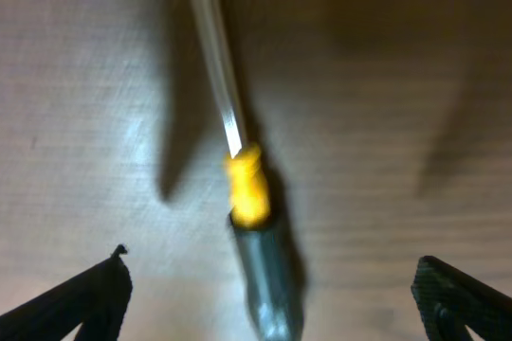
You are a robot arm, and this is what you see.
In the pointing direction, the distance still to close between the jaws and the screwdriver is 12 mm.
Before approaching the screwdriver, the arm must first move 2 mm to the right and 22 mm down.
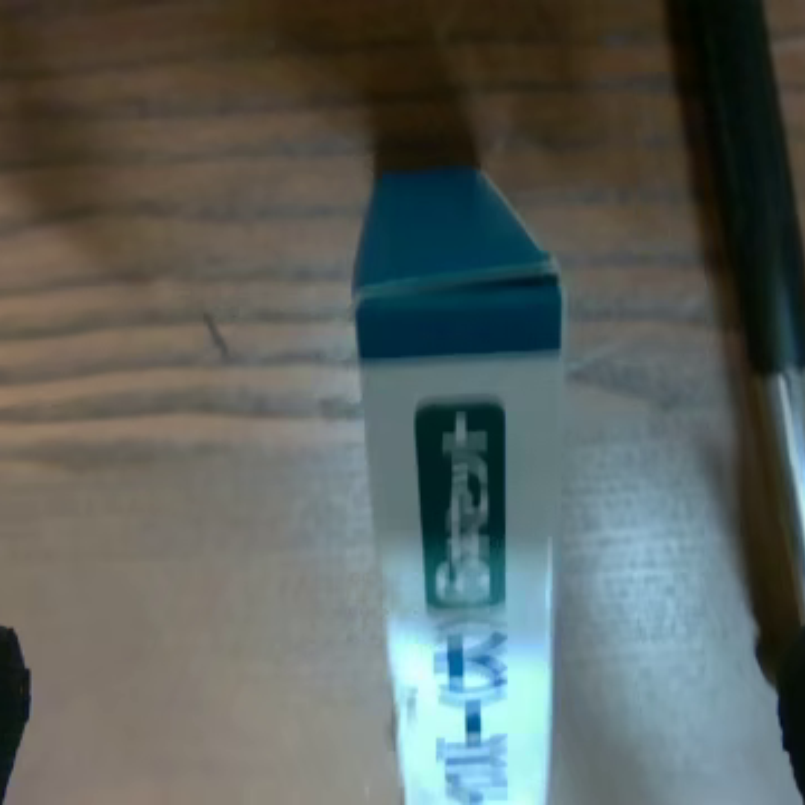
Before approaching the box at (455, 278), the arm must first move 4 mm to the right and 52 mm up.
